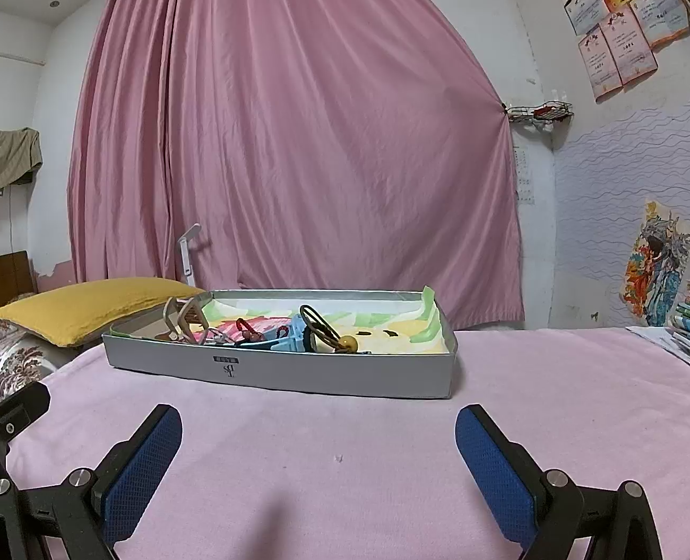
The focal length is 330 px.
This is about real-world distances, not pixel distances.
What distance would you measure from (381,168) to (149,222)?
120.7 cm

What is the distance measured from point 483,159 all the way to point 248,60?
3.954 feet

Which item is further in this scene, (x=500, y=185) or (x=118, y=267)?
(x=118, y=267)

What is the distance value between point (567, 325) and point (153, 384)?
1533mm

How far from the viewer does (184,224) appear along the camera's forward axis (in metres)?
1.499

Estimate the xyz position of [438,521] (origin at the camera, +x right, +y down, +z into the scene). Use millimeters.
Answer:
(48, 113, 120)

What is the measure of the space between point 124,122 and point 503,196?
2012mm

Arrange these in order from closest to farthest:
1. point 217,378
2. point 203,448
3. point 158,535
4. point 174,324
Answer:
point 158,535 → point 203,448 → point 217,378 → point 174,324

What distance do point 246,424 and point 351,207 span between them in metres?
1.241

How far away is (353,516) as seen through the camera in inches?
4.99

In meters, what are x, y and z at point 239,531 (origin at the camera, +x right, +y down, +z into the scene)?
(-0.047, 0.116, 0.112)

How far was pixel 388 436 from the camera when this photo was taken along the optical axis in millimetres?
193

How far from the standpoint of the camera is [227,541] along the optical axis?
4.12 inches

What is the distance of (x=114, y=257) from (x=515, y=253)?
83.80 inches

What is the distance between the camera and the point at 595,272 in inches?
39.95

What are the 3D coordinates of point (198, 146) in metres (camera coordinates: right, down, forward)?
(-0.719, -0.698, 1.435)

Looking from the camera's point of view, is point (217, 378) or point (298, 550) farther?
point (217, 378)

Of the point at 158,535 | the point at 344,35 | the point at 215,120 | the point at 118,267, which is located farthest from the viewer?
the point at 118,267

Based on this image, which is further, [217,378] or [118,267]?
[118,267]

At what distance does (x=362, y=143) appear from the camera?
4.293 ft

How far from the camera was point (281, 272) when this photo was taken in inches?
58.29

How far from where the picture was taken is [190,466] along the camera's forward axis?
0.503 feet

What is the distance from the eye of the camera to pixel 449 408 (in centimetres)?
22.3
